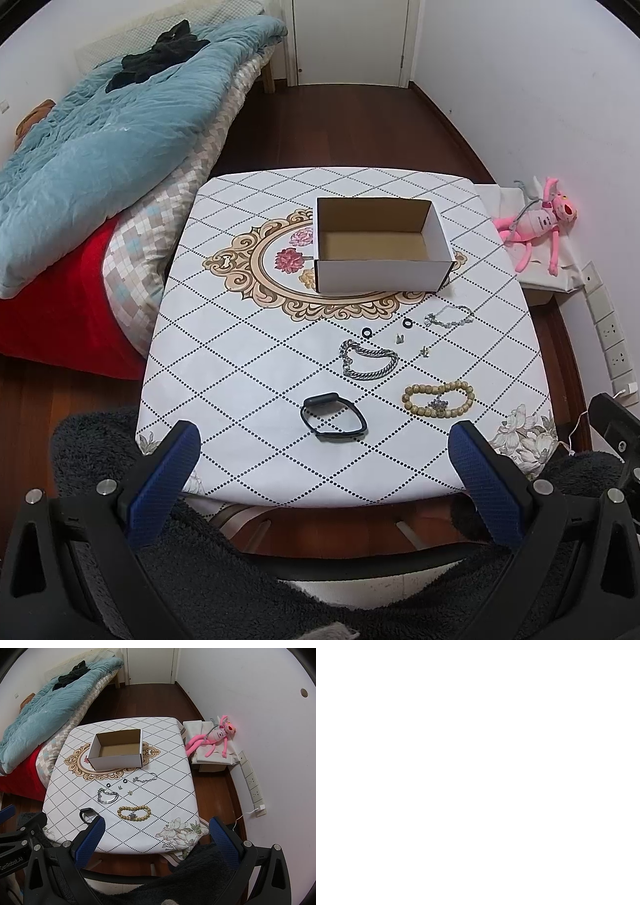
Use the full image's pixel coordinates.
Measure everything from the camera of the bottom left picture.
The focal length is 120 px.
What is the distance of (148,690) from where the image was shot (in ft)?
5.59

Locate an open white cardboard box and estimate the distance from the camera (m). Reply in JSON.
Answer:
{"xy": [117, 761], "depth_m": 0.383}

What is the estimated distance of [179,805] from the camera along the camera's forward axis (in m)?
0.36

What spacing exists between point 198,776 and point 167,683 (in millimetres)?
2084

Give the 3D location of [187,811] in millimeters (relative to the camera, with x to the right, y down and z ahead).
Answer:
(89, 104, 353)

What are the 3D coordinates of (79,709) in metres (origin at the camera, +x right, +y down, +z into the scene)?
(-0.548, -0.484, 0.651)

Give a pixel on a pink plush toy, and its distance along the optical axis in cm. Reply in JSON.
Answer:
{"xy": [214, 735], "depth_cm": 80.3}

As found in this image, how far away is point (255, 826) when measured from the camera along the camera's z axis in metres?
0.56

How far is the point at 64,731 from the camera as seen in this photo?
0.52m

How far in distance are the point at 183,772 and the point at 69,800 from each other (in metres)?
0.41

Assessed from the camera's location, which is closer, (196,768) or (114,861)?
(114,861)

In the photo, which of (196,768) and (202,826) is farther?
(196,768)

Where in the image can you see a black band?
(85,815)

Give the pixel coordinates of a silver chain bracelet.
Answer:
[107, 797]

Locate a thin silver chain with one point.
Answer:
(145, 777)

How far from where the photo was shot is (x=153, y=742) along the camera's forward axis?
1.582ft

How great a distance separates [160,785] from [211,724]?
0.82 m

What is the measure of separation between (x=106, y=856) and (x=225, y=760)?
103.2 centimetres

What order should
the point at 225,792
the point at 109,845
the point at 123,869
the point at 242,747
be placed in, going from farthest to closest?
1. the point at 225,792
2. the point at 242,747
3. the point at 123,869
4. the point at 109,845

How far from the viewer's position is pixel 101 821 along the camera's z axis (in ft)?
0.32

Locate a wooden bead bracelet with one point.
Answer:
(134, 813)

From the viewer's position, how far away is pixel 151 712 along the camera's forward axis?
134.5 centimetres

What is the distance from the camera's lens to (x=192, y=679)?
1214 millimetres
